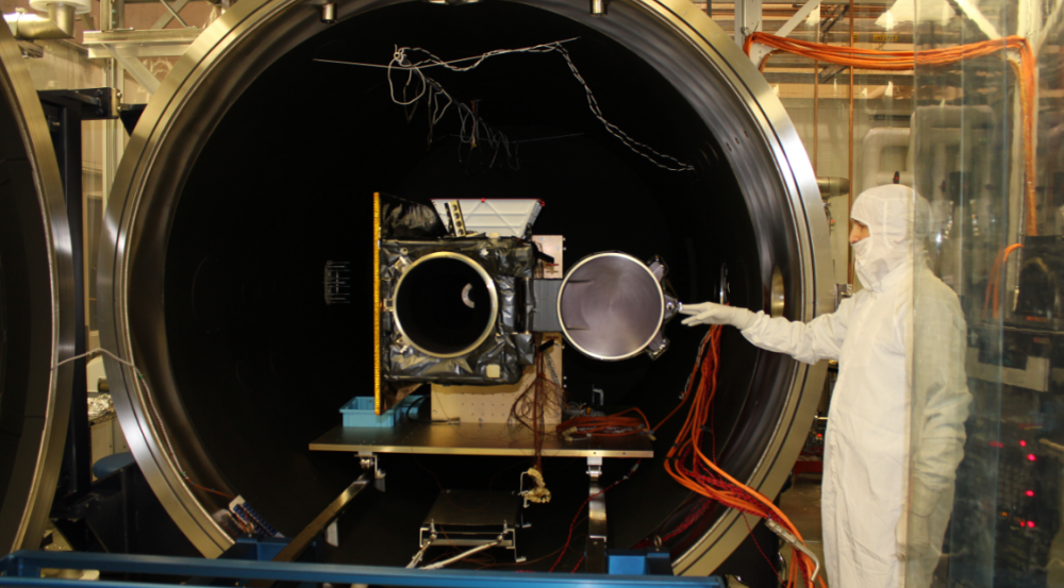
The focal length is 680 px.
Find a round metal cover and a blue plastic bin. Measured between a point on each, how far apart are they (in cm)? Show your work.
Round metal cover: pixel (611, 306), depth ≈ 260.8 cm
Blue plastic bin: pixel (366, 413), depth ≈ 337.7 cm
Difference in the image plane ≈ 125.1 cm
Depth difference = 337.7 - 260.8 = 76.9 cm
Total distance = √(difference in the image plane² + depth difference²) = √(125.1² + 76.9²) = 146.8 cm
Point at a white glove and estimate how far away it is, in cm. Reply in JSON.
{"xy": [716, 315], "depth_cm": 258.2}
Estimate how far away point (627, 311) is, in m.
2.610
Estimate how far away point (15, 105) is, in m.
2.061
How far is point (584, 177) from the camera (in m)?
4.348
